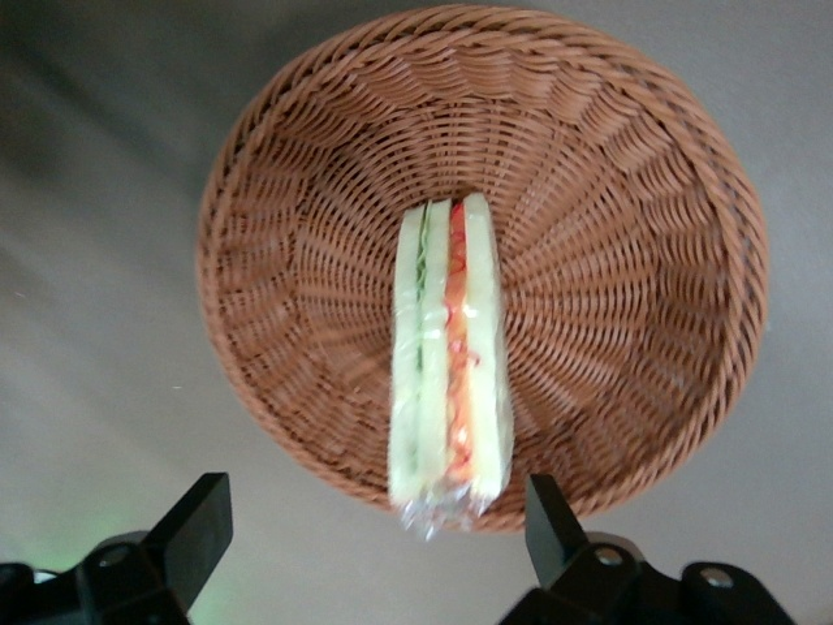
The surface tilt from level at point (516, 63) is 58°.
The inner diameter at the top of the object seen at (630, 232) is 275 mm.
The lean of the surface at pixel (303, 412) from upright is 33°.
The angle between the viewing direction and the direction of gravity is 28°.
